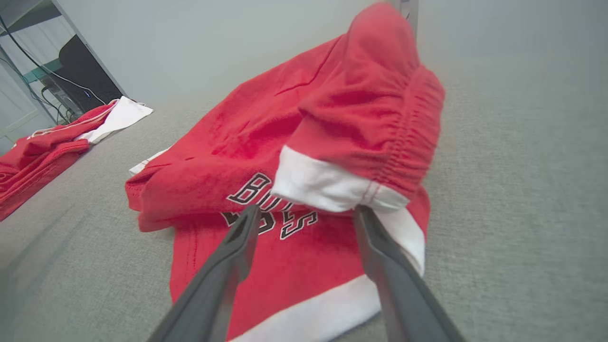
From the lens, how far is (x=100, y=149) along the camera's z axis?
13.89 inches

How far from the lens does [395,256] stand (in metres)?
0.075

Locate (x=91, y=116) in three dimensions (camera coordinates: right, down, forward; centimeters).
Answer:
(-40.5, -14.2, 43.8)

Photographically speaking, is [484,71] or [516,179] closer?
[516,179]

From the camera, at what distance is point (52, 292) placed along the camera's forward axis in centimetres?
17.6

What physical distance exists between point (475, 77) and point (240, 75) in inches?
25.89

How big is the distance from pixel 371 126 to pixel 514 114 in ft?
0.537

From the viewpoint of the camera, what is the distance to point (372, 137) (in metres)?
0.081

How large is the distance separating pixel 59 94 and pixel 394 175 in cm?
214.4

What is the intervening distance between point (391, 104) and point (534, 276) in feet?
0.320

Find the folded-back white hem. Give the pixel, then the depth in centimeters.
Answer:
[332, 187], 8.9 centimeters

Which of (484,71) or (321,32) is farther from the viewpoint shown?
(321,32)

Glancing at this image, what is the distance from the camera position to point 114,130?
15.42 inches

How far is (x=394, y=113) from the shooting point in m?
0.084

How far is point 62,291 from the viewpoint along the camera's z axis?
17.3cm

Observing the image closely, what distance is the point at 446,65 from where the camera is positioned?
0.867 ft

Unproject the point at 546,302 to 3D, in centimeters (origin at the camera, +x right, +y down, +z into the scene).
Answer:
(9.9, 4.6, 9.0)

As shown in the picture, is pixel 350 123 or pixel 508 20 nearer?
pixel 350 123
